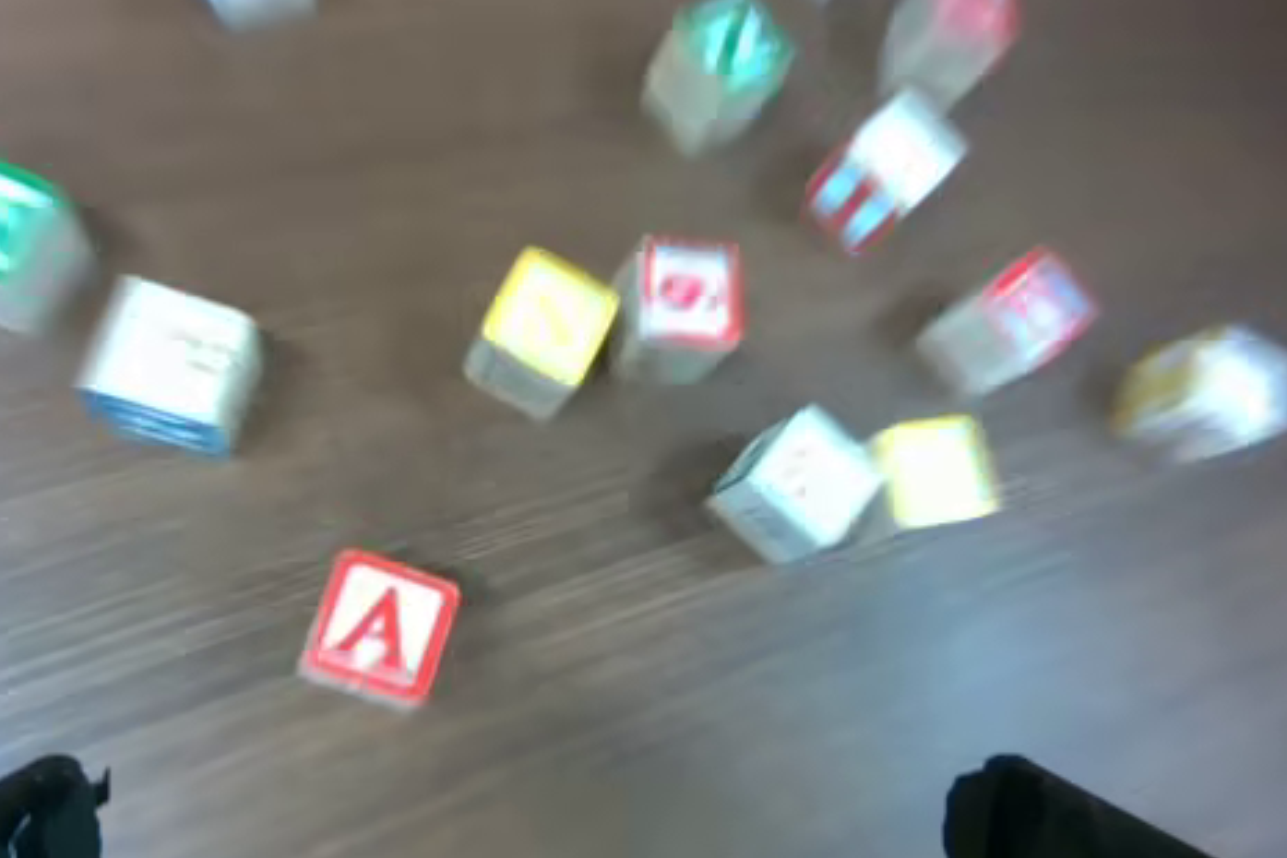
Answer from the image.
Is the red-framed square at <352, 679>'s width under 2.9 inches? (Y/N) Y
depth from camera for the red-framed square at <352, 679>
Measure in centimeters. Looks like 23.6 centimeters.
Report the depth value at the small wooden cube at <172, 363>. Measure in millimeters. Looks like 245 millimeters.
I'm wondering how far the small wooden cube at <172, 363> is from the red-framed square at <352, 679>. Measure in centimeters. Looks like 9.9 centimeters.
